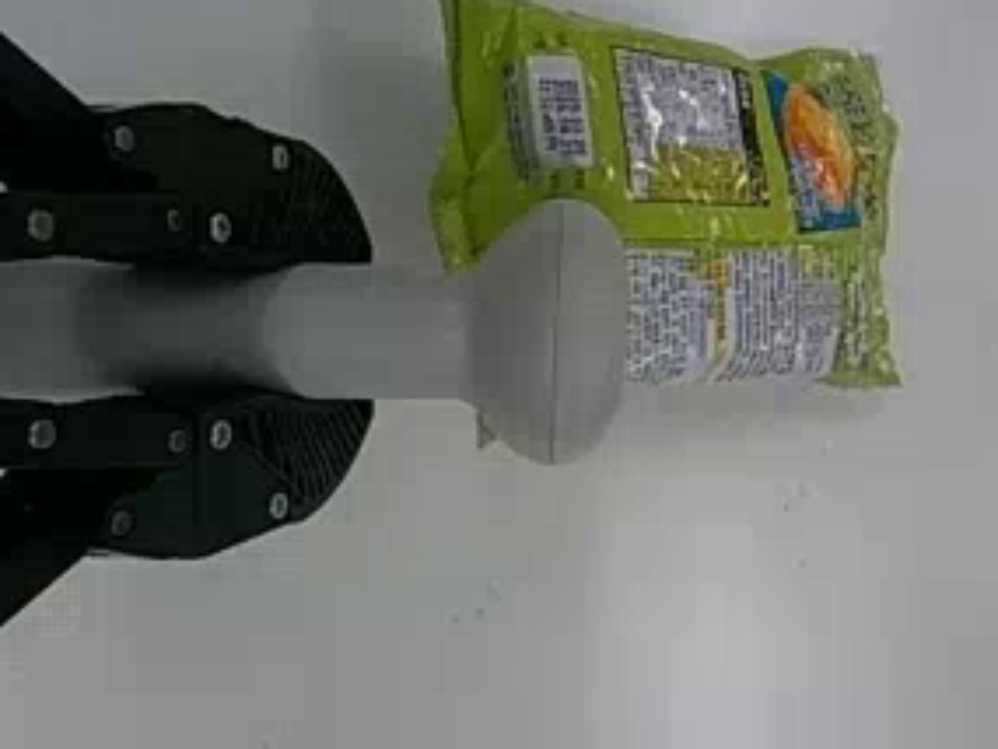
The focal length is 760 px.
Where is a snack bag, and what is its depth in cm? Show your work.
Position in the image: (726, 148)
Opposite edges: (660, 383), (670, 37)
Size in the image = sqrt((670 - 660)**2 + (383 - 37)**2) = 346 px
Actual size ~ 13.2 cm
Distance from the camera = focal length * actual size / size in the image = 760 * 13.2 / 346 = 29.0 cm
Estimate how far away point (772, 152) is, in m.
0.308
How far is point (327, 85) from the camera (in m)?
0.280
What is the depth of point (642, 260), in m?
0.271
